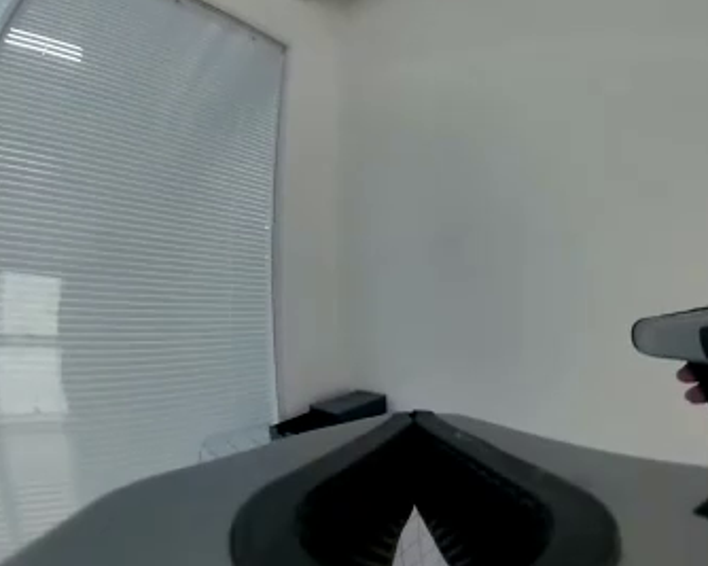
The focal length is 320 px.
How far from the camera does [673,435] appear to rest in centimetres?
50.5

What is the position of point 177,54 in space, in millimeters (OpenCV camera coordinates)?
(-659, -795, 933)

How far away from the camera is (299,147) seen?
1.285 metres

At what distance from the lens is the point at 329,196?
1.373m

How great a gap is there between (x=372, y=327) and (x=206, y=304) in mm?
584

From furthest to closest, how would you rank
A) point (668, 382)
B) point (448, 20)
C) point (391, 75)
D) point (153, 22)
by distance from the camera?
point (391, 75), point (448, 20), point (153, 22), point (668, 382)

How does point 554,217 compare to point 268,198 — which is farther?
point 268,198

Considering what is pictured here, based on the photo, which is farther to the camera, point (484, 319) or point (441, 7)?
point (441, 7)

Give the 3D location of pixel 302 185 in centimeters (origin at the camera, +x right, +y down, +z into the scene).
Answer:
(-21.9, -39.7, 128.1)

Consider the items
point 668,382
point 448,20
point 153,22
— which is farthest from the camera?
point 448,20

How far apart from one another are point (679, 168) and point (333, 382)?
1.347 m

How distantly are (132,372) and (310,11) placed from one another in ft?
5.810

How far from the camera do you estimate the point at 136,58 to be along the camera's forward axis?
32.99 inches

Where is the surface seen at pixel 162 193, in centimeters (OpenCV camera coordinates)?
(-60.6, -26.8, 92.6)

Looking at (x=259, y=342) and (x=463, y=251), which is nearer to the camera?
(x=463, y=251)

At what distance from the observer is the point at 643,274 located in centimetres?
58.5

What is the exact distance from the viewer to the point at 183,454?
889 mm

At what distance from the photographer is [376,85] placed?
1249mm

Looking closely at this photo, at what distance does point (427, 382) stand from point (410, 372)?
0.244ft

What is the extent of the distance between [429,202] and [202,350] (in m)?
0.884

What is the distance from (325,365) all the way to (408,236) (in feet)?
1.989

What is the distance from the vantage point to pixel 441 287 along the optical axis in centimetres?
99.7

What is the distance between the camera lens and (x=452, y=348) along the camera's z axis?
959 millimetres
